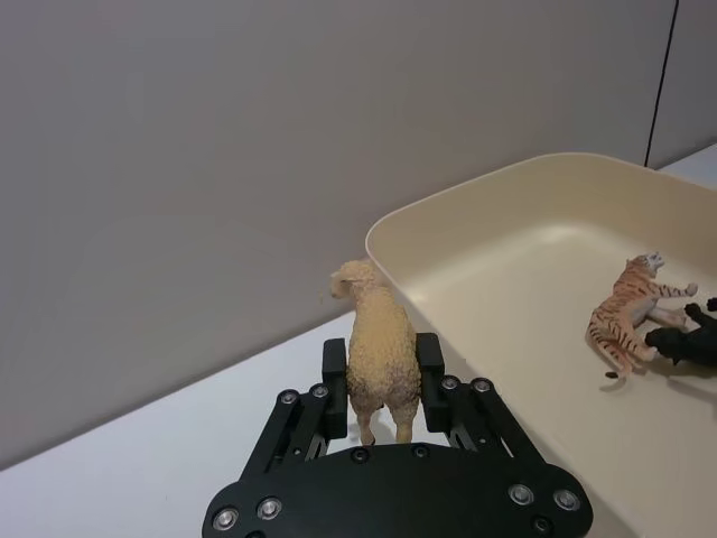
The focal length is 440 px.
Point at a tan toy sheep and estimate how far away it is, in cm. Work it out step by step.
Pixel: (382, 374)
Edge pixels: (349, 357), (414, 345)
Span in pixels = √((414 - 349)² + (357 - 345)²) = 66 px
Physical span ≈ 2.5 cm
Depth = focal length · physical span / span in pixels = 440 · 2.5 / 66 = 16.7 cm
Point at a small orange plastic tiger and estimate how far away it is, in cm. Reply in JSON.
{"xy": [631, 303], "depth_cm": 31.3}
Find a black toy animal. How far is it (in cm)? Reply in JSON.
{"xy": [696, 346], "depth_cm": 27.5}
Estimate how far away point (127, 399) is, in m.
0.342
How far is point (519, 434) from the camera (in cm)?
13.7
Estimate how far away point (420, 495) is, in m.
0.107
